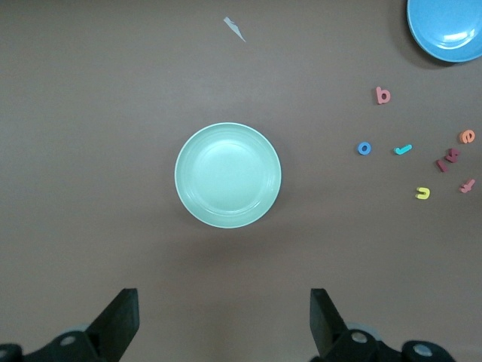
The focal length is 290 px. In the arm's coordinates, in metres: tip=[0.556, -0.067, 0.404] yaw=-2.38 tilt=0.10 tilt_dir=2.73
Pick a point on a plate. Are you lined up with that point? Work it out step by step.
Plate: pixel (228, 167)
Spot straight below the gripper: (230, 179)
Error right in the image ≈ -0.002 m
Error up in the image ≈ 0.023 m
Image right, in the arm's axes = (cos(yaw), sin(yaw)) = (cos(-2.38), sin(-2.38)) = (-0.724, -0.690)
Image up, in the arm's axes = (-sin(yaw), cos(yaw)) = (0.690, -0.724)
Move = error right × image right + error up × image up = -0.002 × (-0.724, -0.690) + 0.023 × (0.690, -0.724) = (0.017, -0.015) m
Target = tip + move = (0.556, -0.067) + (0.017, -0.015) = (0.573, -0.082) m
Length of the move = √(0.017² + (-0.015)²) = 0.023 m
Lined up (within 0.02 m)? 0.023 ≥ 0.02, so no
